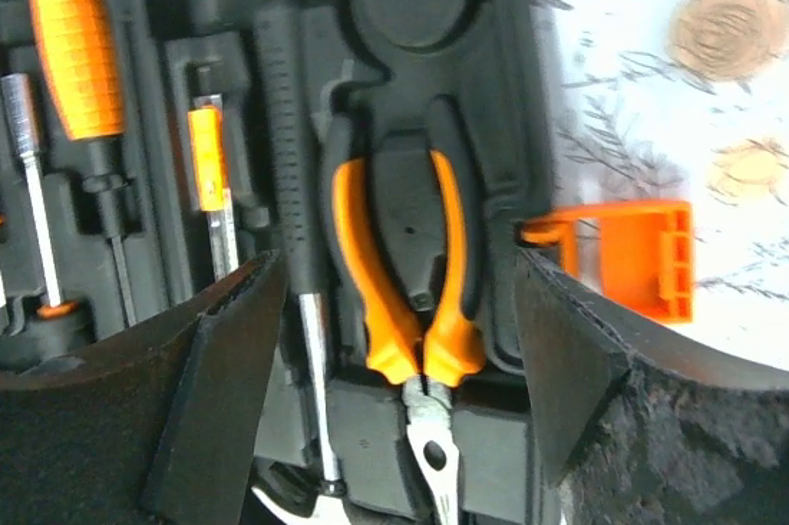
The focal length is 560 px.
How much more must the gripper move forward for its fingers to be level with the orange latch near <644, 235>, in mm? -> about 18 millimetres
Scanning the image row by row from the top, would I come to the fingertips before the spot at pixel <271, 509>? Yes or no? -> yes
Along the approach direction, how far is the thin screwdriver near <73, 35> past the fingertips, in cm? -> about 10.3 centimetres
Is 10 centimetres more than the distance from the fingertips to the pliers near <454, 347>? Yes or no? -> yes
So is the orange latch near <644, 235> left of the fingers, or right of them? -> right
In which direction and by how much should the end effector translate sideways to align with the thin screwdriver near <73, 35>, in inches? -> 4.9 inches left
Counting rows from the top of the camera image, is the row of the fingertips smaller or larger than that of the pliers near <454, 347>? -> smaller
